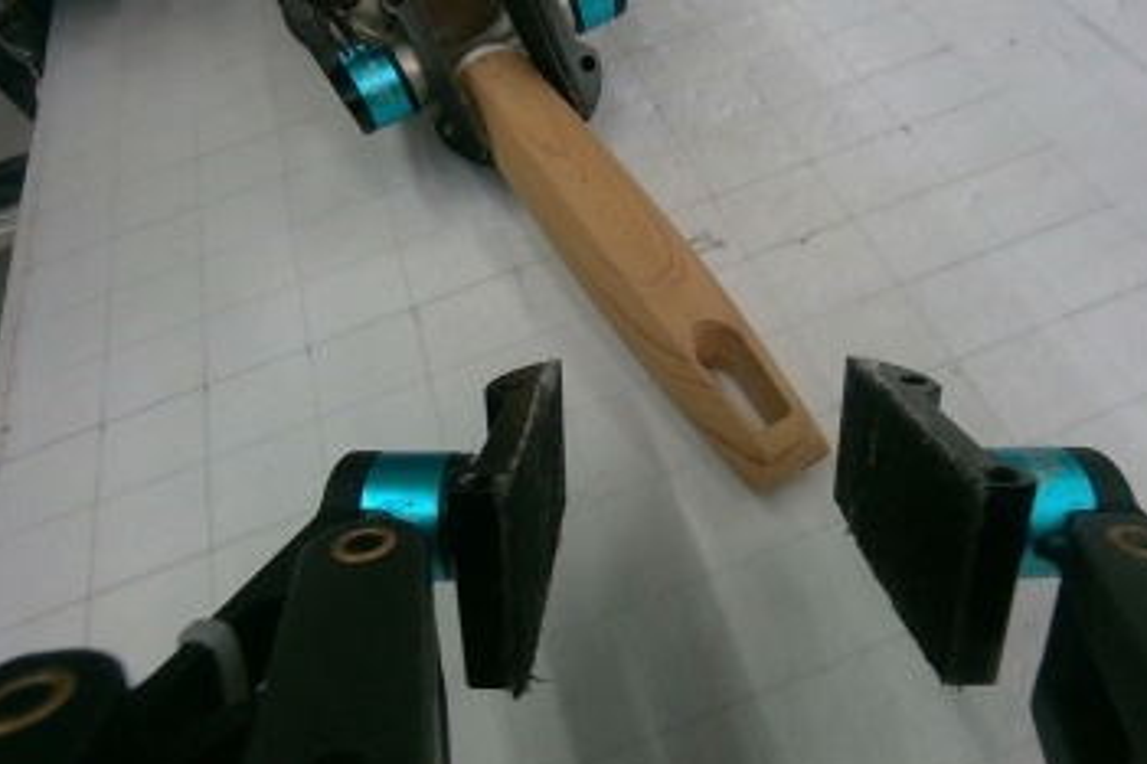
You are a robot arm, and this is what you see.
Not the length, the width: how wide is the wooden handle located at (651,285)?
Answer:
About 2 cm.
